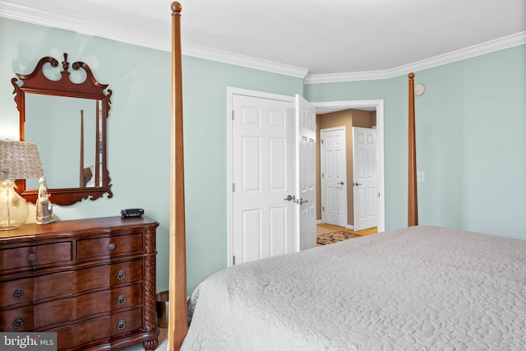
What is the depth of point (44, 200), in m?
2.07
